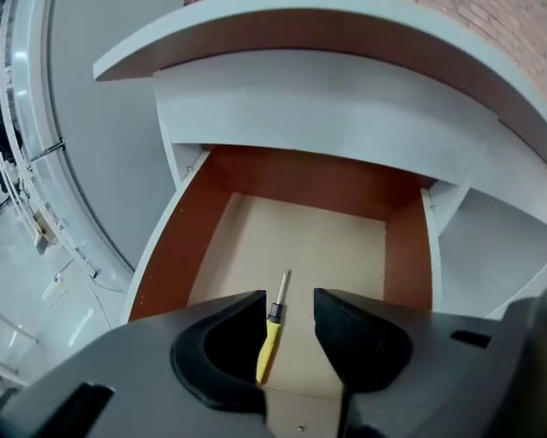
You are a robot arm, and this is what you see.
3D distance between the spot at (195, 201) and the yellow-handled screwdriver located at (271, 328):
18.5 cm
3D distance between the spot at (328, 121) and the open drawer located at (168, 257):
21.4 cm
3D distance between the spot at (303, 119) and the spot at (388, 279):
22.5 cm
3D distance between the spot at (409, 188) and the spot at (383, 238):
9.3 cm
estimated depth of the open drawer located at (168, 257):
17.5 cm
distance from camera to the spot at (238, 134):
13.7 cm
